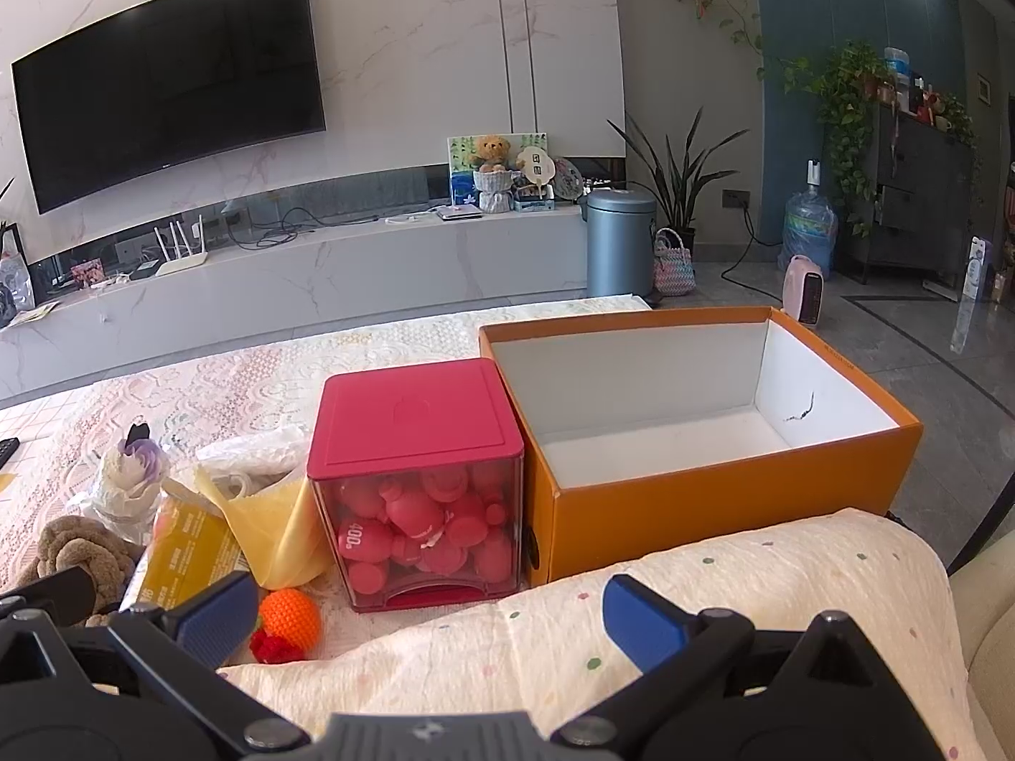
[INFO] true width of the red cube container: 113 millimeters
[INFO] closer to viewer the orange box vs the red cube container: the red cube container
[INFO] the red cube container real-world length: 160 millimeters
